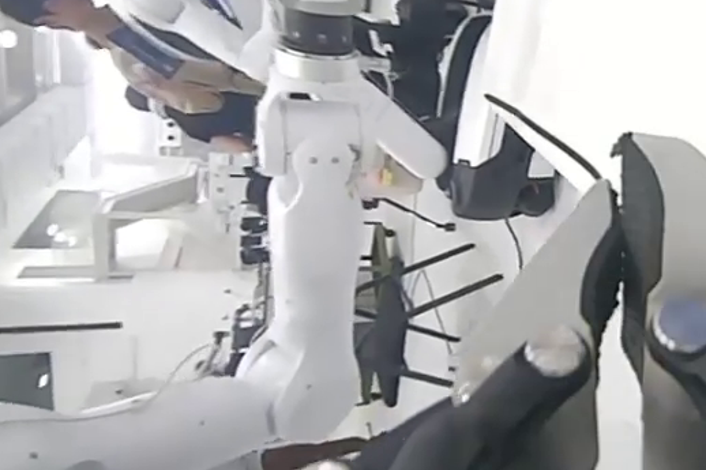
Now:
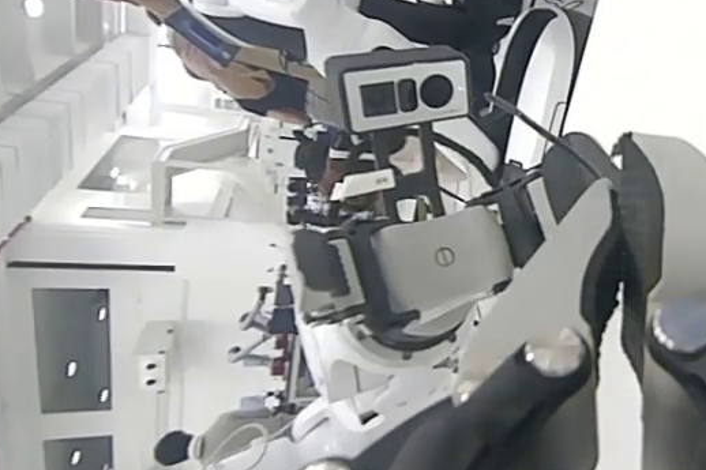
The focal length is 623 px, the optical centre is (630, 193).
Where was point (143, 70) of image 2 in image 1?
[80, 121]
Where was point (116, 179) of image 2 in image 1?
[54, 236]
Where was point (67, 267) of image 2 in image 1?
[3, 332]
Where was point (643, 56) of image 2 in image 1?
out of view
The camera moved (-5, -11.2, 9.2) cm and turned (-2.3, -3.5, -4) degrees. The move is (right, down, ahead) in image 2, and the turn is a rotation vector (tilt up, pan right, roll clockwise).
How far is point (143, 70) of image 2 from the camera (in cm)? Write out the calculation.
In image 1: (80, 121)
Lens distortion: too large to triangulate
Estimated depth ~ 531.3 cm
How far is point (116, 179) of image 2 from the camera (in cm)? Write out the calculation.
In image 1: (54, 236)
Lens distortion: too large to triangulate
Estimated depth ~ 505.9 cm
